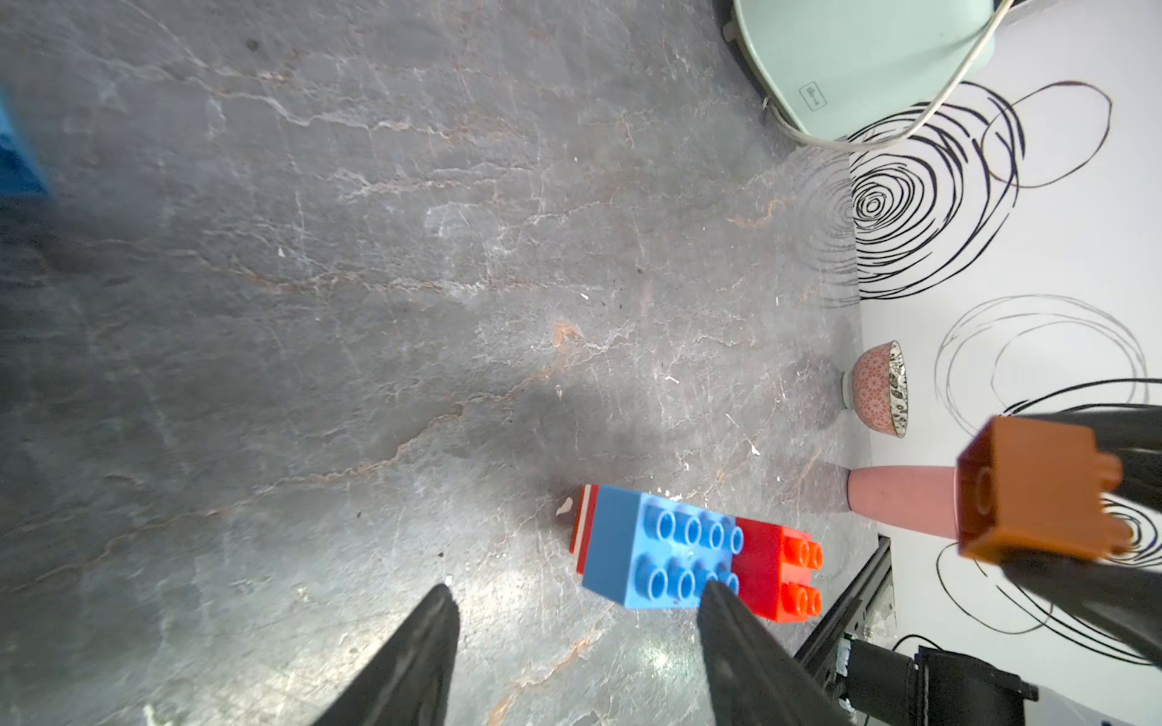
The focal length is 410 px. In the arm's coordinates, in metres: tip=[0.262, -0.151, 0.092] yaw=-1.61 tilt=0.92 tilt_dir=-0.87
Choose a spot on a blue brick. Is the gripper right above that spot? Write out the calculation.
Blue brick: pixel (659, 542)
Where the gripper would land: (422, 525)
Gap right in the picture ≈ 0.044 m
Gap up in the picture ≈ 0.001 m
Picture right, in the arm's axes = (cos(yaw), sin(yaw)) = (cos(-1.61), sin(-1.61)) = (-0.039, -0.999)
Picture up, in the arm's axes = (-sin(yaw), cos(yaw)) = (0.999, -0.039)
Move = gap right × picture right + gap up × picture up = 0.044 × (-0.039, -0.999) + 0.001 × (0.999, -0.039) = (-0.001, -0.044) m
Target = tip + move = (0.262, -0.151) + (-0.001, -0.044) = (0.261, -0.195) m
Distance to move = √((-0.001)² + (-0.044)²) = 0.044 m
Lined up (within 0.02 m)? 0.044 ≥ 0.02, so no
